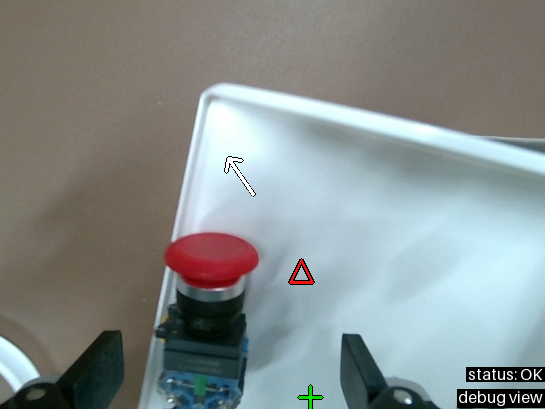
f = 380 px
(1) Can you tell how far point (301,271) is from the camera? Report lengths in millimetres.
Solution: 219 mm
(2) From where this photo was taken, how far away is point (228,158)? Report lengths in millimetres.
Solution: 209 mm
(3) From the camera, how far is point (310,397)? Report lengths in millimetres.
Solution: 239 mm
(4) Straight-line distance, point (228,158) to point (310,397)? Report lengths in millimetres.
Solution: 160 mm
